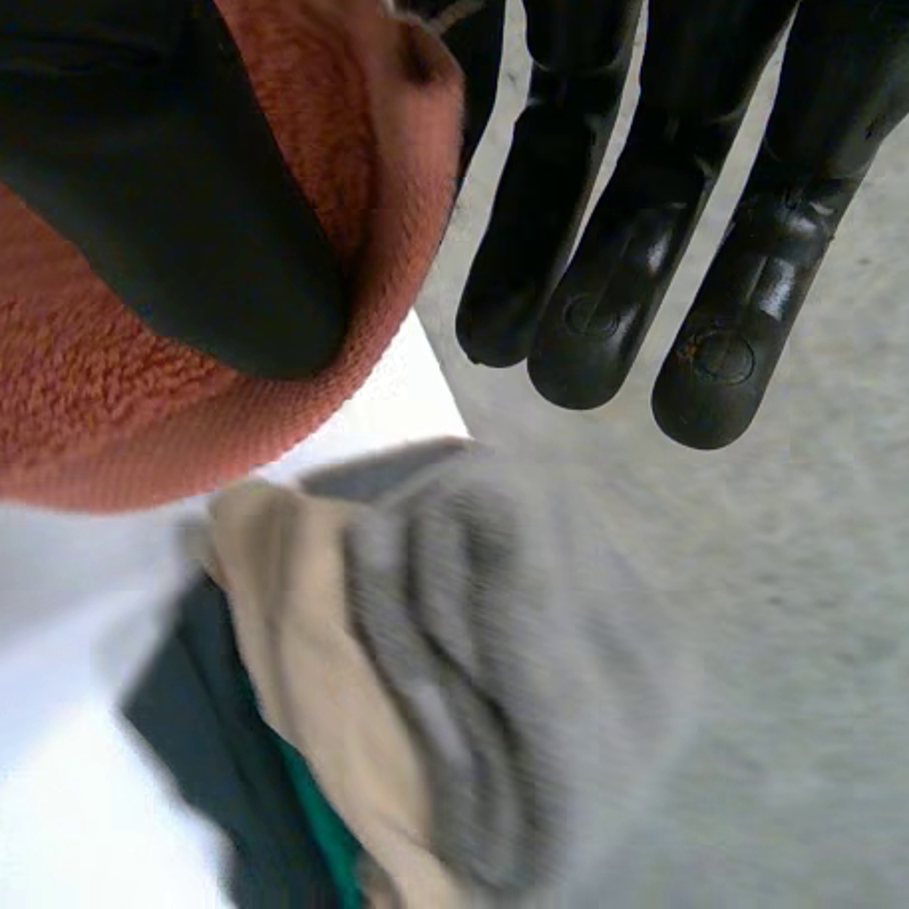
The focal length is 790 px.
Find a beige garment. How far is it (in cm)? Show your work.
Location: (275, 536)
Edges: (268, 486), (370, 855)
Size in pixels = √((370 - 268)² + (855 - 486)²) = 383 px
Physical size ≈ 16.0 cm
Depth = focal length × physical size / size in pixels = 790 × 16.0 / 383 = 33.0 cm
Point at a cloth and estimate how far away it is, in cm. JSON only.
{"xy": [189, 705], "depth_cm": 34.1}
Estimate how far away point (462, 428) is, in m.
0.745
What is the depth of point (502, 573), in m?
0.283
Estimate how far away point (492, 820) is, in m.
0.297
